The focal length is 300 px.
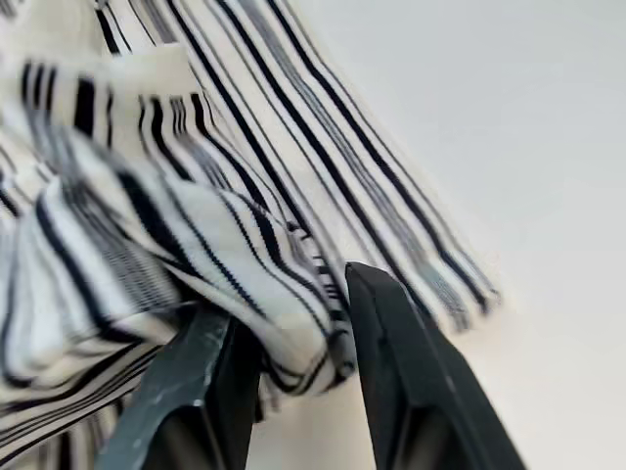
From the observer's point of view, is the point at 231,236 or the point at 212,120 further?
the point at 212,120

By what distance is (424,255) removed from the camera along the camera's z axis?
0.390 feet

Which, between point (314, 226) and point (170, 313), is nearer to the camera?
point (170, 313)

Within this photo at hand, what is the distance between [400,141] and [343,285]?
2.83 inches

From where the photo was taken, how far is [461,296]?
11.1cm

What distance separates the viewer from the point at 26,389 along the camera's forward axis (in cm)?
6.4

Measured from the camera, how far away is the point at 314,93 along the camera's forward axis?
0.144 m

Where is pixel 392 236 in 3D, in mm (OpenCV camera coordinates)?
(34, -6, 122)

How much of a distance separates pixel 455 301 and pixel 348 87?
110mm

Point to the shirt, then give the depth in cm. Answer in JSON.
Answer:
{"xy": [195, 226], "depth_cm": 6.8}

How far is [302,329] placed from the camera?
0.070 meters

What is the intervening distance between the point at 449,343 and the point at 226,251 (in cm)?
5.3

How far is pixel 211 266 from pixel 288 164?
8.1 cm

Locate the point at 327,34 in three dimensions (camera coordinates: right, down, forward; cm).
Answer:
(0.8, -11.2, 15.4)

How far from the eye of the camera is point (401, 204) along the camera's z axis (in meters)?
0.126

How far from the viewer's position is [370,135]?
0.136 m

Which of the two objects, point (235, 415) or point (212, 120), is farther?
point (212, 120)

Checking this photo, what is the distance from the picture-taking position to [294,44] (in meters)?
0.151
